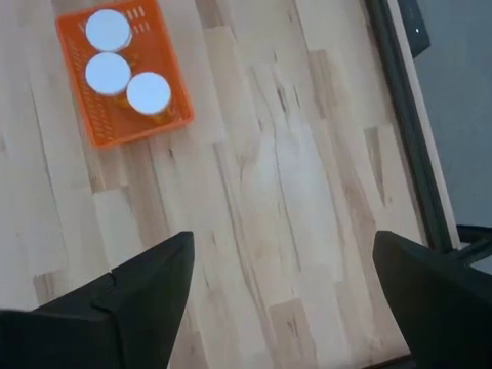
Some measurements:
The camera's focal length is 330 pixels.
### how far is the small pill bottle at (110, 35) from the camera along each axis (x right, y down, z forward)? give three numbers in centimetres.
(-15.0, -15.9, 34.8)

